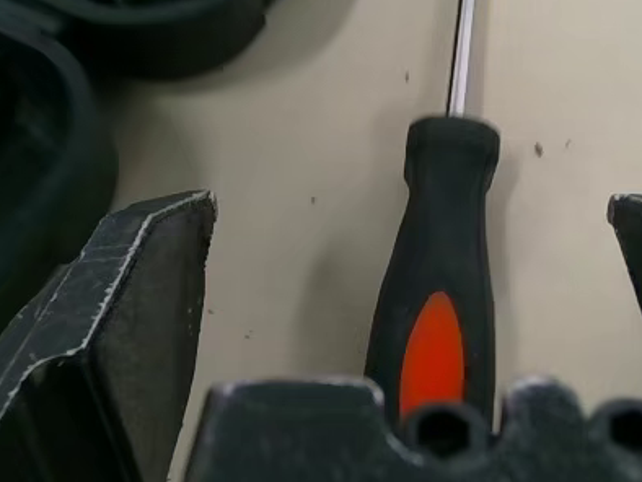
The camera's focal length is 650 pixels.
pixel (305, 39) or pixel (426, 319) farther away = pixel (305, 39)
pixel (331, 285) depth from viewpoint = 13.4 cm
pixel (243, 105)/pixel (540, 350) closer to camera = pixel (540, 350)
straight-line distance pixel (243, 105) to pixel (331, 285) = 5.1 cm
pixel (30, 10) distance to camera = 14.0 cm
